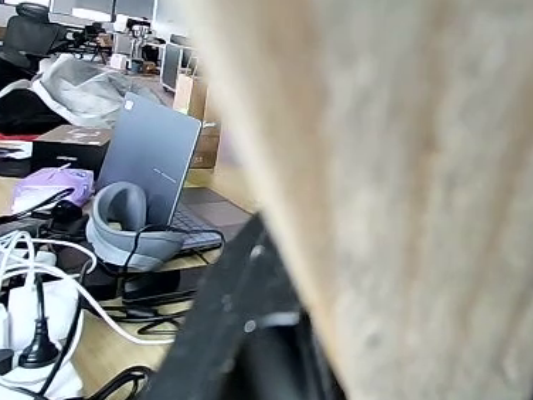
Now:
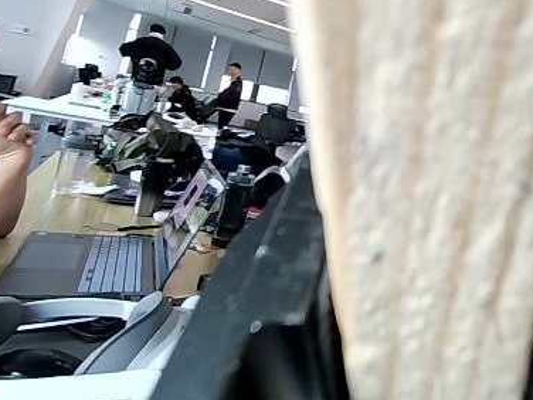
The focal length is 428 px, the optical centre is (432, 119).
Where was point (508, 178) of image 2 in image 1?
moved
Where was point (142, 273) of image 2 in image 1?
out of view
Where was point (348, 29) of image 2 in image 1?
moved
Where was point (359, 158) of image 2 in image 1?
moved
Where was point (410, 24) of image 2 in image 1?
moved
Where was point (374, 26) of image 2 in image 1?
moved
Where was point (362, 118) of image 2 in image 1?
moved
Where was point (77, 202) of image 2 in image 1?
out of view
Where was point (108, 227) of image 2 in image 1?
out of view
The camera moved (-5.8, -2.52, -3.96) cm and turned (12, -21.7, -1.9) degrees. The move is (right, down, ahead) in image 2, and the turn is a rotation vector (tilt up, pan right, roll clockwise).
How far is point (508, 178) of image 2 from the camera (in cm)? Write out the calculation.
Same point in image 1: it moved, so can't triangulate
Depth ≈ 5.1 cm
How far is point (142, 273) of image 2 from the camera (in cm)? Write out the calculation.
Same point in image 1: out of view, so can't triangulate
Depth ≈ 89.7 cm
